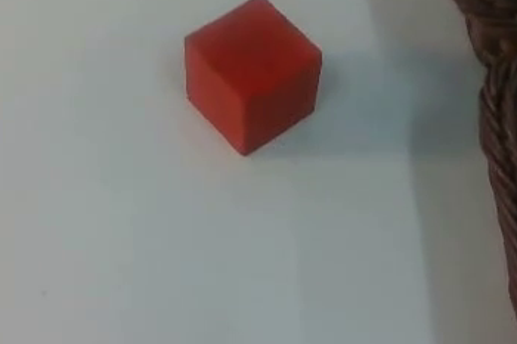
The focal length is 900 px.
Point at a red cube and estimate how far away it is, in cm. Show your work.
Location: (253, 74)
Edge pixels: (207, 26), (299, 122)
Span in pixels = sqrt((299 - 207)^2 + (122 - 26)^2) = 133 px
Actual span ≈ 6.9 cm
Depth = focal length * actual span / span in pixels = 900 * 6.9 / 133 = 46.7 cm
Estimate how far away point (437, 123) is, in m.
0.483
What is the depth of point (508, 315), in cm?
43.0
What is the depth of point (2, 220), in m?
0.435
